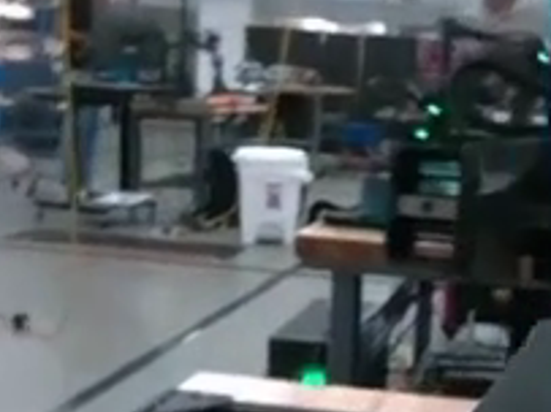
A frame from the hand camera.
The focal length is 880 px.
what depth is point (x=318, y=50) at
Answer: 5.51 m
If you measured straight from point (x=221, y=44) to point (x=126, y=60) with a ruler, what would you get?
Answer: 0.56 m
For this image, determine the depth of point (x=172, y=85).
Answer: 5.71 m
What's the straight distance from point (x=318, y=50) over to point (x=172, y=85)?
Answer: 0.92 m
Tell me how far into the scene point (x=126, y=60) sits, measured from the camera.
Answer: 5.70 m
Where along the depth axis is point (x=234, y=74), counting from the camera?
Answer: 5.71 m
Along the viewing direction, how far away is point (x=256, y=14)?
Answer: 5.72 m
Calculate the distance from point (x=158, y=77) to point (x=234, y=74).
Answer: 0.45 m
